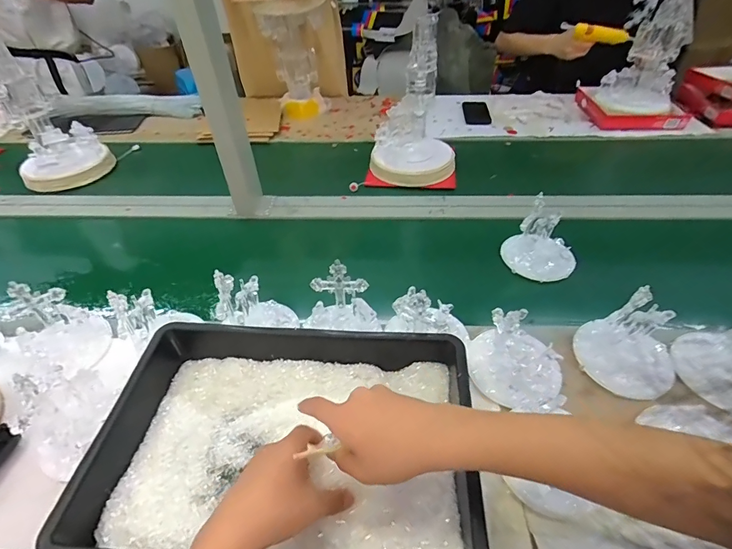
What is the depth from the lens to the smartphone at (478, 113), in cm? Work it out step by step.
Edges: (463, 113), (489, 113)
Physical size across the line of sight ≈ 8.6 cm
Apparent size = 489 − 463 = 26 px
Focal length ≈ 400 px
Distance from the camera = focal length × physical size / apparent size = 400 × 8.6 / 26 = 132.3 cm
